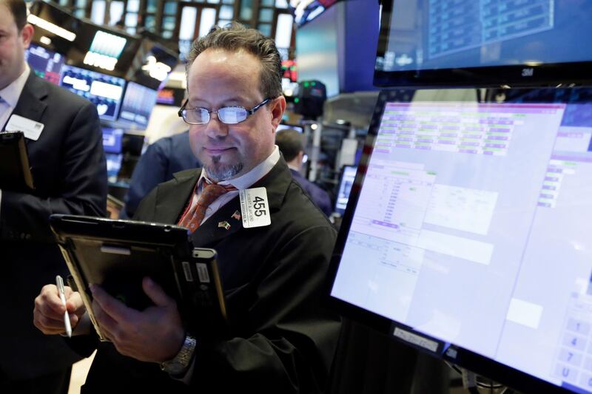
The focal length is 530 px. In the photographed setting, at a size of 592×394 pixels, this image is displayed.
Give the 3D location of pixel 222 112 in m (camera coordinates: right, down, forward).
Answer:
(-0.19, -0.22, 1.36)

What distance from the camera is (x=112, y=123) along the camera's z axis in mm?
5133

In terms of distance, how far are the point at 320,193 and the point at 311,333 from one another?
9.66 feet

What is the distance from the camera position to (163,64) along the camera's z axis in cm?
541

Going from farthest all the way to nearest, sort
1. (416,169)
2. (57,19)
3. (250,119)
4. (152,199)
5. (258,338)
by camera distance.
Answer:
(57,19), (152,199), (250,119), (258,338), (416,169)

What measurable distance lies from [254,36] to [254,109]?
0.70 feet

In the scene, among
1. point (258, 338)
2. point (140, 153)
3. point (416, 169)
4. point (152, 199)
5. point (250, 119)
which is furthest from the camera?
point (140, 153)

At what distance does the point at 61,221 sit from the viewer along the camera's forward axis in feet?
3.15

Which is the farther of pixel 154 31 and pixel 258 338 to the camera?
pixel 154 31

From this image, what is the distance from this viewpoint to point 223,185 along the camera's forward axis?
1430 mm

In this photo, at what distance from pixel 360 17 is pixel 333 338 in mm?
6704

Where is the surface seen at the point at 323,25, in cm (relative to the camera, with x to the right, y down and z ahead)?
(42, -258, 797)

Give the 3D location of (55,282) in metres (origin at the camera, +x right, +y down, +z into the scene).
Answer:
(-0.88, 0.31, 1.94)

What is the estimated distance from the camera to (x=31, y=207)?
1.80 meters

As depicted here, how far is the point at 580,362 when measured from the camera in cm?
67

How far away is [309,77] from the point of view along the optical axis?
927 centimetres

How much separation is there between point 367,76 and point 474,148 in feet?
22.9

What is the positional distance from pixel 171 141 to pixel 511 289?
9.70 feet

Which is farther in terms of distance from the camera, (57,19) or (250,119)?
(57,19)

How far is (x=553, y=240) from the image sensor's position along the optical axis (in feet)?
2.36

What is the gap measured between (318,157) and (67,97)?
4379 mm

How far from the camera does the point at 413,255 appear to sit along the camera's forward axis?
870mm

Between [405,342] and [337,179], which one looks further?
[337,179]
